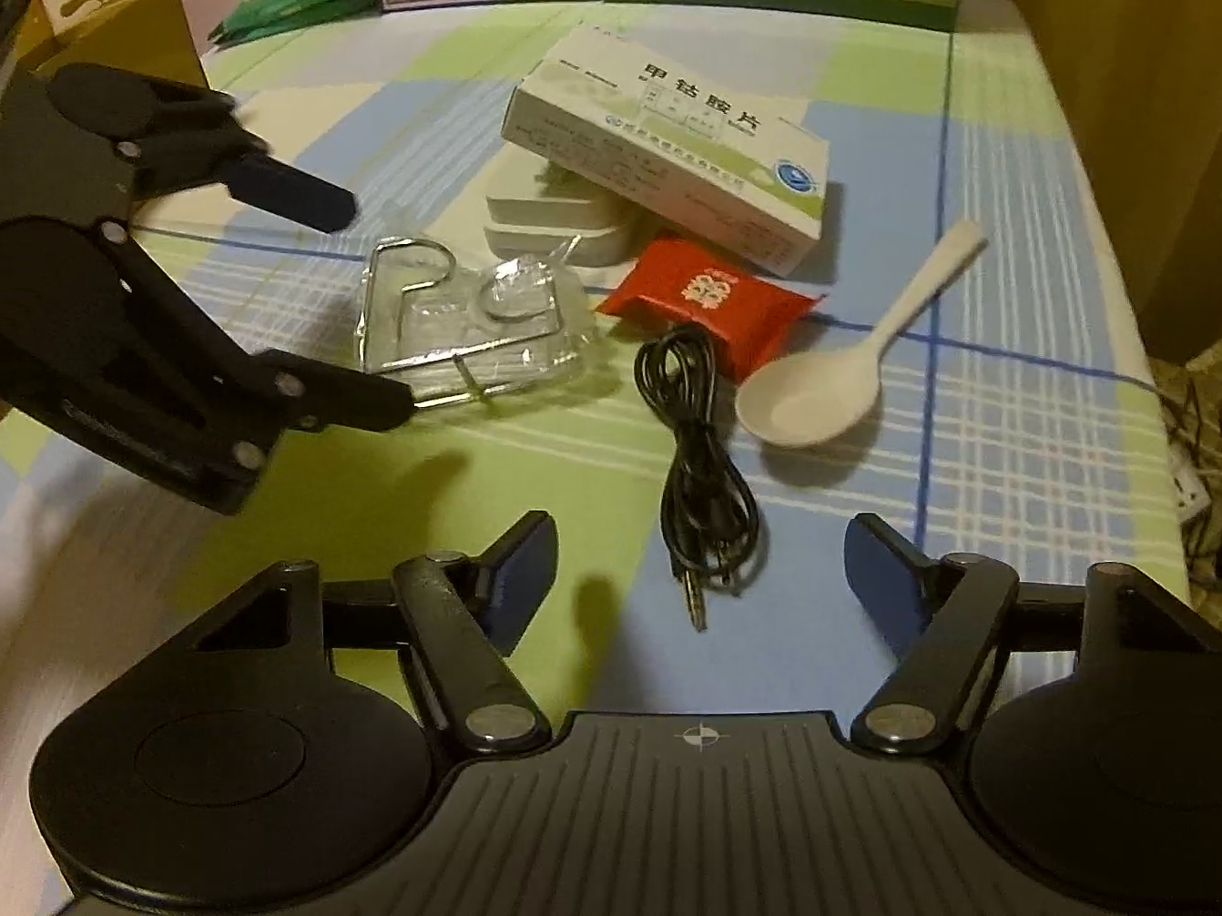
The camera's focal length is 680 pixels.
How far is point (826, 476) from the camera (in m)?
0.203
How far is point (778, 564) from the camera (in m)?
0.184
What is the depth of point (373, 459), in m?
0.212
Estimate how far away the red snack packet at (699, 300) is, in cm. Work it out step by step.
Physical size ≈ 6.1 cm
Edge pixels: (634, 267), (782, 343)
Size in the image = √((782 − 634)² + (343 − 267)²) = 166 px
Depth = focal length × physical size ÷ size in the image = 680 × 6.1 ÷ 166 = 25.0 cm
